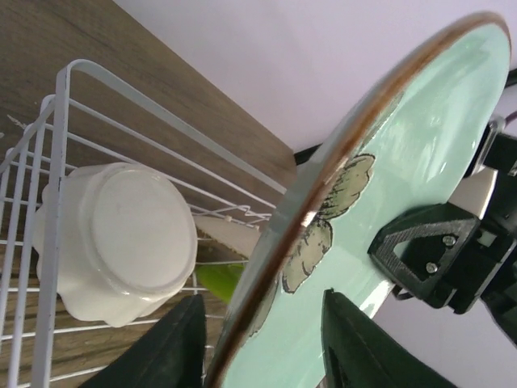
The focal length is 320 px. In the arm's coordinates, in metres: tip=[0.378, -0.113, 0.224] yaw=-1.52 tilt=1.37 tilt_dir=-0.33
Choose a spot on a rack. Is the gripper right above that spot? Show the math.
Rack: at (24, 159)
Where the gripper would land: (12, 367)
Gap right in the image: about -0.036 m (measured in the arm's xy plane; from this camera angle, the point appears right of the landing spot)
Gap up in the image: about 0.128 m
Image right, in the arm's axes = (cos(yaw), sin(yaw)) = (cos(-1.52), sin(-1.52)) = (0.051, -0.999)
Image up, in the arm's axes = (-sin(yaw), cos(yaw)) = (0.999, 0.051)
Move = gap right * image right + gap up * image up = -0.036 * (0.051, -0.999) + 0.128 * (0.999, 0.051) = (0.126, 0.042) m
New position = tip + move = (0.378, -0.113) + (0.126, 0.042) = (0.504, -0.071) m
Distance to move = sqrt(0.126^2 + 0.042^2) = 0.133 m
Lined up (within 0.02 m)? 0.133 >= 0.02, so no
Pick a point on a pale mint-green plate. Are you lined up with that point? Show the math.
Pale mint-green plate: at (418, 155)
Where the gripper would land: (12, 367)
Gap right in the image: about 0.048 m
Gap up in the image: about 0.082 m
Image right, in the arm's axes = (cos(yaw), sin(yaw)) = (cos(-1.52), sin(-1.52)) = (0.051, -0.999)
Image up, in the arm's axes = (-sin(yaw), cos(yaw)) = (0.999, 0.051)
Move = gap right * image right + gap up * image up = 0.048 * (0.051, -0.999) + 0.082 * (0.999, 0.051) = (0.084, -0.044) m
New position = tip + move = (0.378, -0.113) + (0.084, -0.044) = (0.462, -0.157) m
Distance to move = sqrt(0.084^2 + (-0.044)^2) = 0.095 m
Lined up (within 0.02 m)? 0.095 >= 0.02, so no
